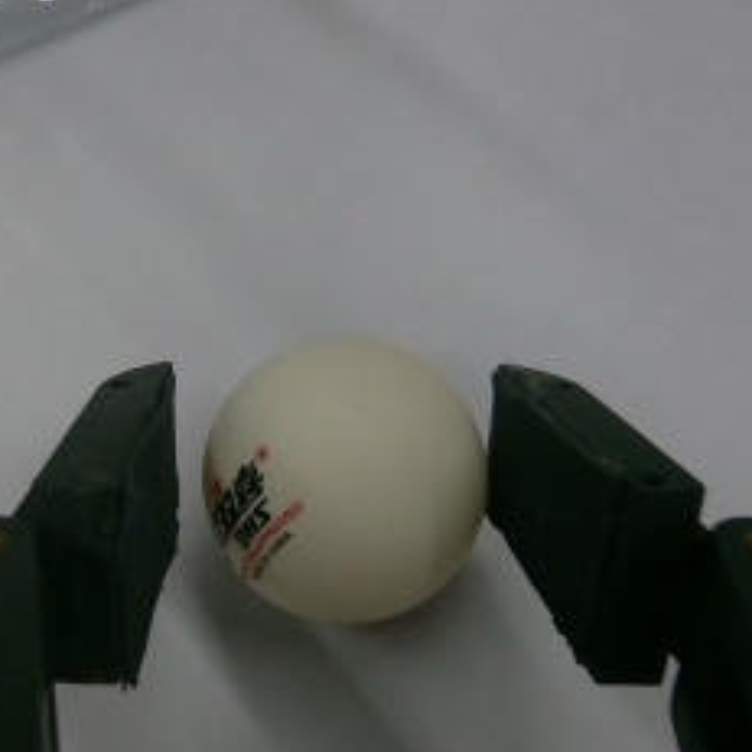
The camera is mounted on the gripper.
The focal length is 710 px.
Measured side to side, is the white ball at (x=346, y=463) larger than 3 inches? Nope.
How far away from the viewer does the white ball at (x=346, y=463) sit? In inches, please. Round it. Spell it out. Three inches.
